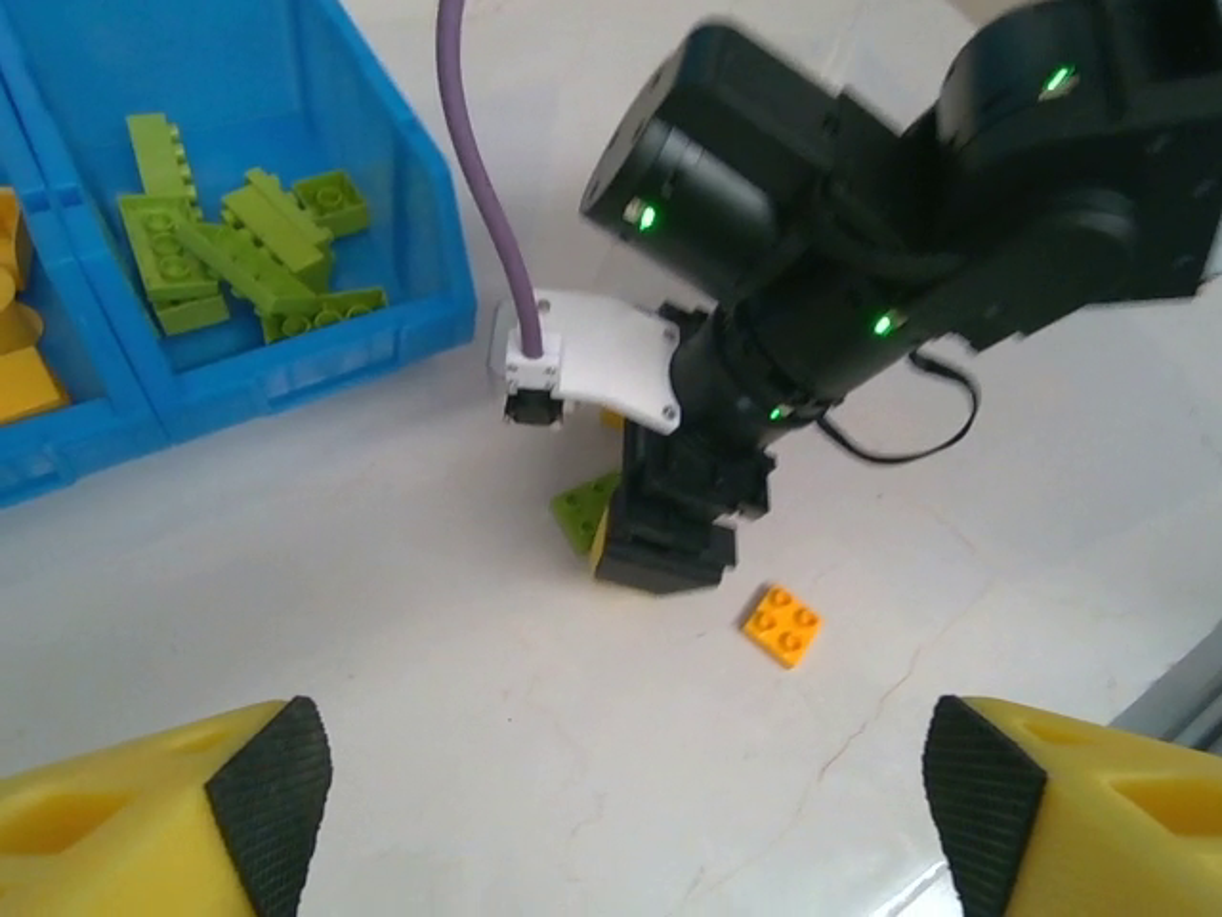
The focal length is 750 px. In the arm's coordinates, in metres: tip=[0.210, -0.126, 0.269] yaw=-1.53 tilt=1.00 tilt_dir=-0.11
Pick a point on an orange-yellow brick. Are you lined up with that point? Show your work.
Orange-yellow brick: pixel (783, 625)
Going straight down, the gripper lands at: (486, 850)
Offset right in the picture ≈ 0.140 m
Offset up in the picture ≈ 0.101 m
Picture right, in the arm's axes = (cos(yaw), sin(yaw)) = (cos(-1.53), sin(-1.53)) = (0.041, -0.999)
Picture up, in the arm's axes = (-sin(yaw), cos(yaw)) = (0.999, 0.041)
Move = offset right × picture right + offset up × picture up = 0.140 × (0.041, -0.999) + 0.101 × (0.999, 0.041) = (0.107, -0.136) m
Goal = tip + move = (0.210, -0.126) + (0.107, -0.136) = (0.317, -0.262) m
Distance to move = √(0.107² + (-0.136)²) = 0.173 m
Lined up (within 0.02 m)? 0.173 ≥ 0.02, so no
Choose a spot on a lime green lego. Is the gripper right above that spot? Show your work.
Lime green lego: pixel (329, 195)
Going straight down, the gripper lands at: (486, 850)
Offset right in the picture ≈ -0.117 m
Offset up in the picture ≈ 0.330 m
Picture right, in the arm's axes = (cos(yaw), sin(yaw)) = (cos(-1.53), sin(-1.53)) = (0.041, -0.999)
Picture up, in the arm's axes = (-sin(yaw), cos(yaw)) = (0.999, 0.041)
Move = offset right × picture right + offset up × picture up = -0.117 × (0.041, -0.999) + 0.330 × (0.999, 0.041) = (0.325, 0.130) m
Goal = tip + move = (0.210, -0.126) + (0.325, 0.130) = (0.535, 0.004) m
Distance to move = √(0.325² + 0.130²) = 0.350 m
Lined up (within 0.02 m)? 0.350 ≥ 0.02, so no
